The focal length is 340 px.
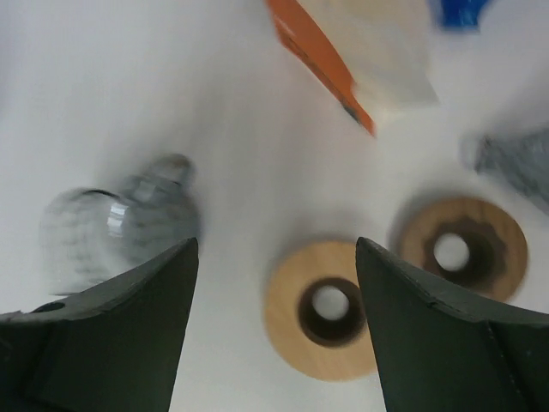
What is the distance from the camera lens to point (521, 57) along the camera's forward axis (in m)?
0.290

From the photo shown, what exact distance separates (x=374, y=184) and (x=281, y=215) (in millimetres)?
90

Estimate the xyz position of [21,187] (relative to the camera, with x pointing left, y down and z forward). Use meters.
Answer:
(0.270, -0.022, 0.348)

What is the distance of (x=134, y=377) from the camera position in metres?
0.085

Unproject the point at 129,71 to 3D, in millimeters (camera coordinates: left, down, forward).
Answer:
(150, -137, 333)

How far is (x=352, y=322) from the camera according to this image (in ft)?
0.991

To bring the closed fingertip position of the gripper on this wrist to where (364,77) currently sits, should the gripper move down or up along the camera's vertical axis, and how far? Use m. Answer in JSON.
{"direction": "up", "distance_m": 0.102}

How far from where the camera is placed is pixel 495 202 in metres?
0.293

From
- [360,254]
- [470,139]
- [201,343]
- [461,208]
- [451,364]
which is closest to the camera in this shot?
[451,364]

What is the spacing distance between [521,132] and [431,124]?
77 mm

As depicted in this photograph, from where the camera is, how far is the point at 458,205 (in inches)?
10.80

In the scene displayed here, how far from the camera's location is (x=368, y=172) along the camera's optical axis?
30.6 cm

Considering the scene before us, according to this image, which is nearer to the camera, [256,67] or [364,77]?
[364,77]

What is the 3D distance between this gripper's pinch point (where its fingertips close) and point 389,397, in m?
0.072

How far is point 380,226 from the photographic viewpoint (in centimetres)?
30.5

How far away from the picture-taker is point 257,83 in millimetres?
318

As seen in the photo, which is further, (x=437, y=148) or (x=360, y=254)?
(x=437, y=148)

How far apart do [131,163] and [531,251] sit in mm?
379

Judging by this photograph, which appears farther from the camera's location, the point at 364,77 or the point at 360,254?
the point at 364,77

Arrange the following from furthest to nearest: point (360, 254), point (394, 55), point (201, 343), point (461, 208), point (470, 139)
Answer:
1. point (201, 343)
2. point (470, 139)
3. point (461, 208)
4. point (394, 55)
5. point (360, 254)

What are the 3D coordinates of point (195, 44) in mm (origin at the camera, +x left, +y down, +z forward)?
(81, -160, 325)

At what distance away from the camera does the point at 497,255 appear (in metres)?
0.270

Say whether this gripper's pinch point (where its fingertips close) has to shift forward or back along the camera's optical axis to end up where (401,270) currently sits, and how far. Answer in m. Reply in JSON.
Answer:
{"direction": "back", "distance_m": 0.048}

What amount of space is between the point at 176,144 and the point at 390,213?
0.214 metres

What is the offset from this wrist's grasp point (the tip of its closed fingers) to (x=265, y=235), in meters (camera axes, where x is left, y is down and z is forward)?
(0.011, 0.009, 0.168)

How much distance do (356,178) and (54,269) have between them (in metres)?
0.319

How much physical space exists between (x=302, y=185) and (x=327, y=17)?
148 millimetres
